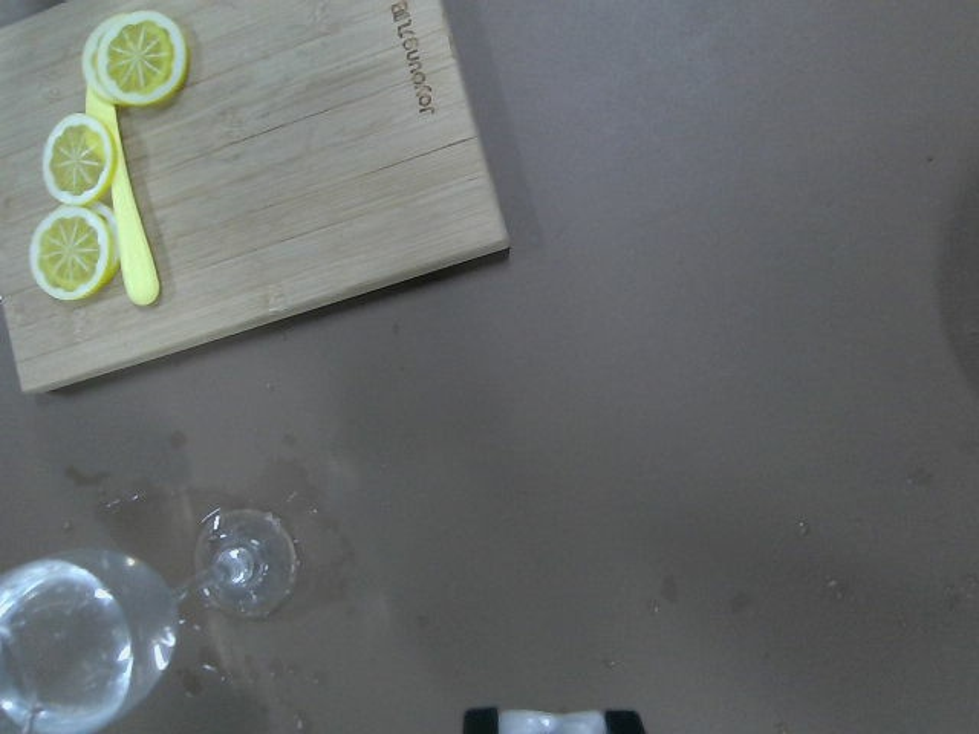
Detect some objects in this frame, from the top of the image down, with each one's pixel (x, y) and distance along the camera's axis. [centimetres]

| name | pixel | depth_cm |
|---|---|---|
| lemon slice | [91, 46] | 44.0 |
| lemon slice | [141, 57] | 43.4 |
| wooden cutting board | [311, 153] | 42.3 |
| lemon slice | [78, 155] | 44.2 |
| lemon slice | [71, 250] | 44.2 |
| clear wine glass | [86, 635] | 27.6 |

